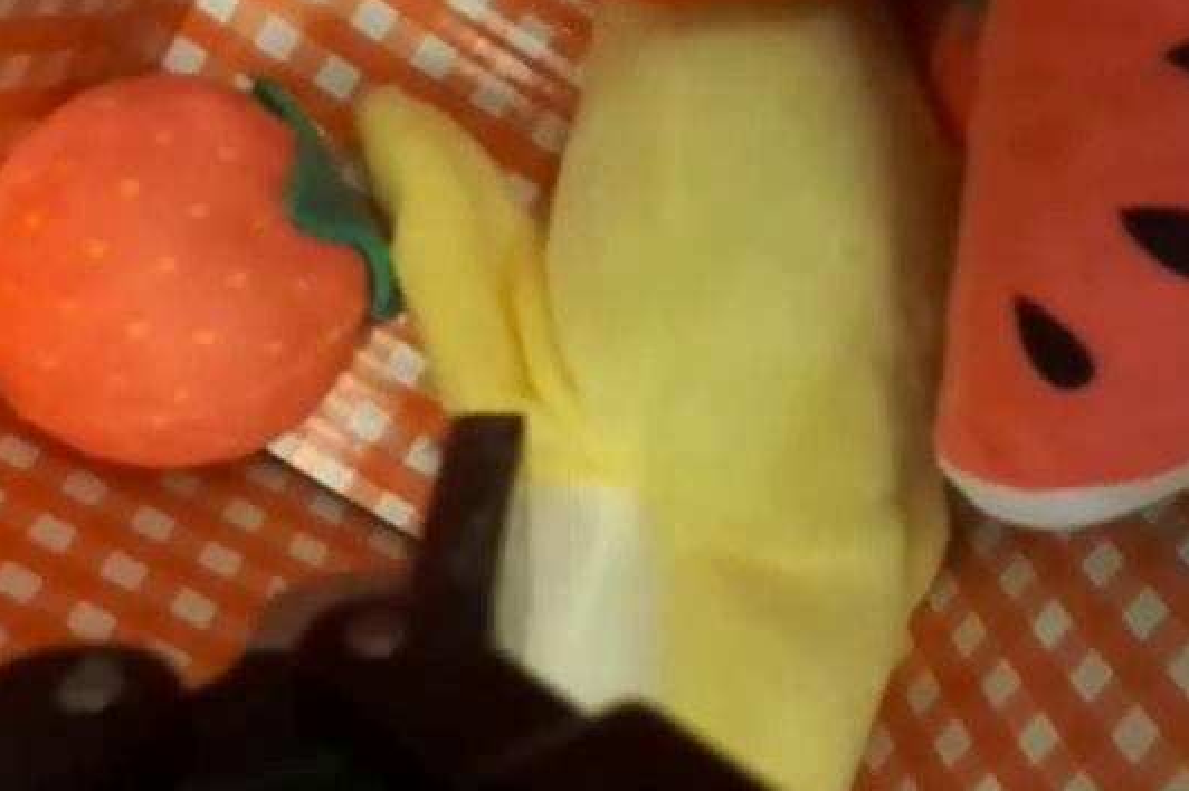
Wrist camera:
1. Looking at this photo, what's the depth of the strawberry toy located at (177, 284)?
208 millimetres.
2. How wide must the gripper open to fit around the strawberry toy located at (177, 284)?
53 millimetres.
